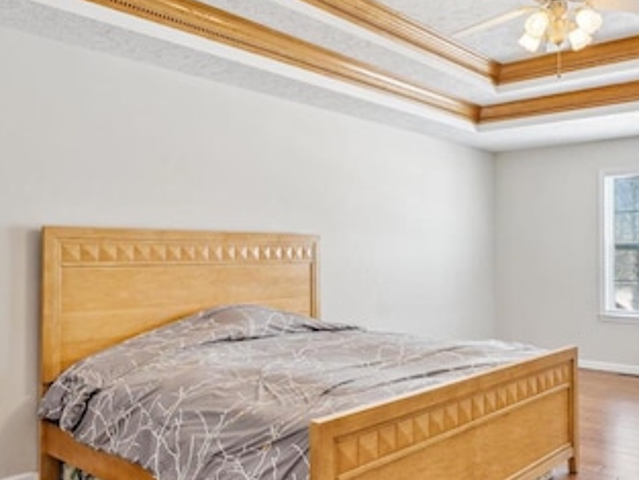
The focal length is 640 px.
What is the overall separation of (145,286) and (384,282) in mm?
2324

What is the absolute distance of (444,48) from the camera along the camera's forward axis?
4.35m

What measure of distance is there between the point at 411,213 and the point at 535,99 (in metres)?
1.46

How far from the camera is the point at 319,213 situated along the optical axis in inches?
193

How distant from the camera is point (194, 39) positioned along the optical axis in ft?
11.9

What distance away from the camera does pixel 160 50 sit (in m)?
3.64

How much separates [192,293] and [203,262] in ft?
0.67

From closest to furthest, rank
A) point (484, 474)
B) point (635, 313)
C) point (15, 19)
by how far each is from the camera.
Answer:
point (484, 474) → point (15, 19) → point (635, 313)

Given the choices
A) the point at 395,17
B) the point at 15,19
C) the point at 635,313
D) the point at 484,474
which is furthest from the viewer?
the point at 635,313

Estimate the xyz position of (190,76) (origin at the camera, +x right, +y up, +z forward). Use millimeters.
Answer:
(-785, 1019, 4108)

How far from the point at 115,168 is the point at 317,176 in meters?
1.62

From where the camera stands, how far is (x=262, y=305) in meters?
4.29

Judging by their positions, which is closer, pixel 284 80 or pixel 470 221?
pixel 284 80

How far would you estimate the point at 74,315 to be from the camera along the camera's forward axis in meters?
3.45

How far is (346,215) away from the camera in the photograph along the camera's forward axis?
16.8ft

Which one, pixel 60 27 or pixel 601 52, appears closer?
pixel 60 27

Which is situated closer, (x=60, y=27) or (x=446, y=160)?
(x=60, y=27)

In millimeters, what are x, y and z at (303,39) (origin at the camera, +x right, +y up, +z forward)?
(-86, 1235, 3985)

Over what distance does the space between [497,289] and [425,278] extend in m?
1.32

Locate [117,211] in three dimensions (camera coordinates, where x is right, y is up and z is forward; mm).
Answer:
(-1112, 159, 3719)

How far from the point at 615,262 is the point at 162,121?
4.45 metres

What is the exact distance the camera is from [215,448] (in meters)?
2.29

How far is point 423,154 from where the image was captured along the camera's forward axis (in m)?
5.87
